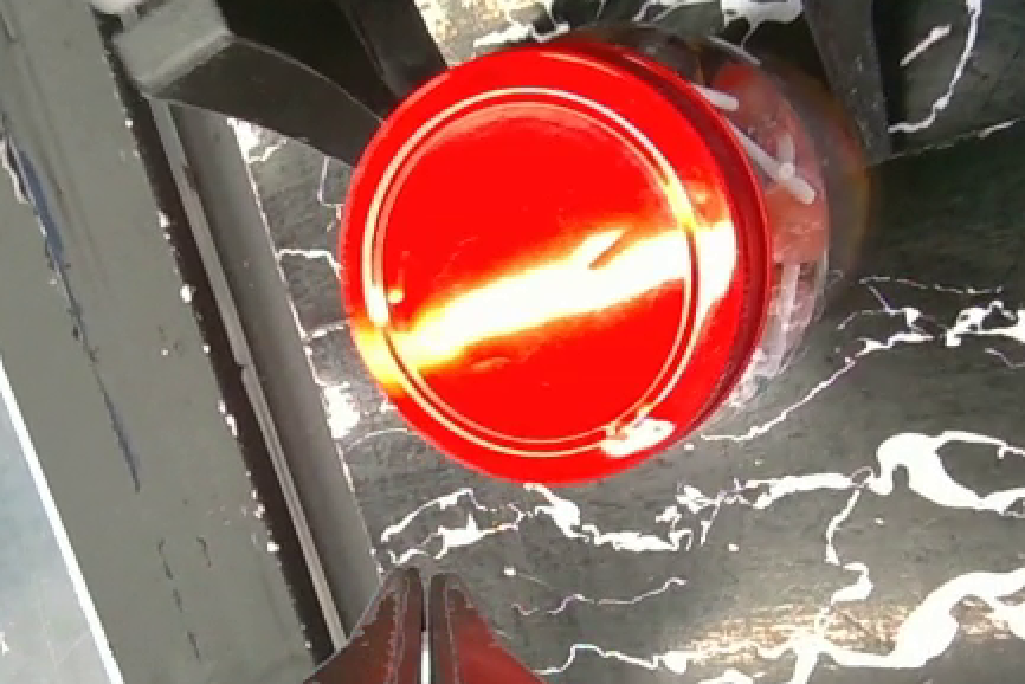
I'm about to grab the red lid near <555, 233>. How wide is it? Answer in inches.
2.5 inches.
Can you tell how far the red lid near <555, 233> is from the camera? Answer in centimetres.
12.8 centimetres.
